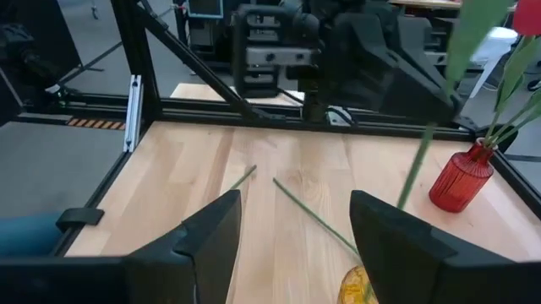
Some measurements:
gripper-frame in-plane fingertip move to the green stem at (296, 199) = Right: 1.1 in, down: 6.9 in
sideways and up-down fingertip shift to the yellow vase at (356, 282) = Right: 2.8 in, down: 6.2 in
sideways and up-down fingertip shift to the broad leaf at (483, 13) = Right: 3.2 in, up: 2.8 in
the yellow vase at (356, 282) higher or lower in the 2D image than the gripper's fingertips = Lower
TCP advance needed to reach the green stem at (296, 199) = 11.9 in
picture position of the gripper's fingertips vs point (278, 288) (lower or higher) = Higher
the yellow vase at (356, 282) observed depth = 10.6 in
